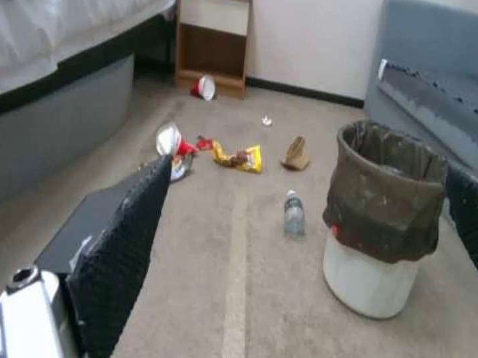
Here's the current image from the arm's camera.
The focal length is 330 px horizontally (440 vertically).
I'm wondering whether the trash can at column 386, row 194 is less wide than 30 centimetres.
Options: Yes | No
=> Yes
